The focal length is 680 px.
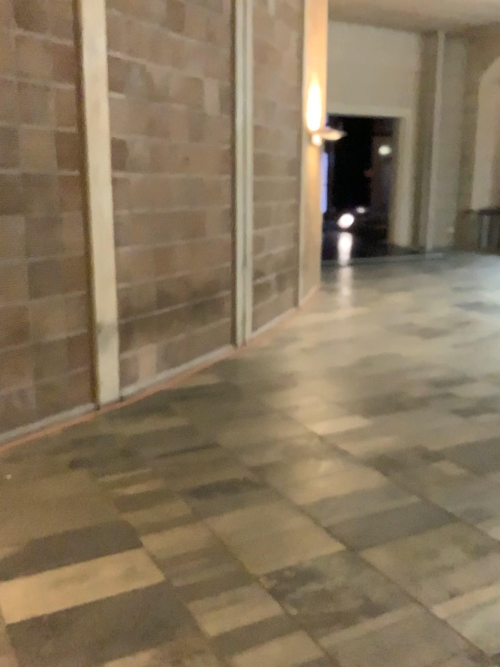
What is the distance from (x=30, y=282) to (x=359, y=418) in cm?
224

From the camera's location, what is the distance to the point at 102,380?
465cm

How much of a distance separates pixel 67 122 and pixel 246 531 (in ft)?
8.72

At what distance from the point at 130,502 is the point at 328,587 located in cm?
113

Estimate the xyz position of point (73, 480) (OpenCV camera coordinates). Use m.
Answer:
(-0.91, 0.76, 3.53)

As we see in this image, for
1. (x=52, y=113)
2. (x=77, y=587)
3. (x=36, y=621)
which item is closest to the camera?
(x=36, y=621)

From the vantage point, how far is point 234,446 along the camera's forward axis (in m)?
4.01

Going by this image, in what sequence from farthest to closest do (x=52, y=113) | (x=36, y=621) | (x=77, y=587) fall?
(x=52, y=113) > (x=77, y=587) > (x=36, y=621)

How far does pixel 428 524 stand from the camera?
3067 mm

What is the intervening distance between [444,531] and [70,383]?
2.51 metres

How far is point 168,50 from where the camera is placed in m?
4.81

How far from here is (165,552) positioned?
2.85 metres

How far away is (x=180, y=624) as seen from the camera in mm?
2388

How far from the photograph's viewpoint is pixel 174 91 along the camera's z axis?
4.91 m

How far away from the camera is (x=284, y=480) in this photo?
3548 millimetres

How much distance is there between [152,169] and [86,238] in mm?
801

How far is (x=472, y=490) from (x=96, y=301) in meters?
2.61

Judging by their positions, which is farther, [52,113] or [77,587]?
[52,113]

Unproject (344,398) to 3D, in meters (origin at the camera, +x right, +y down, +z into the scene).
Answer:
(0.67, 0.47, 4.83)

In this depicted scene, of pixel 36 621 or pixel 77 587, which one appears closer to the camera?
pixel 36 621

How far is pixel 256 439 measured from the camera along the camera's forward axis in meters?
4.11

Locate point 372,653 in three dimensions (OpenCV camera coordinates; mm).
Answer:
(401, 1049, 2232)
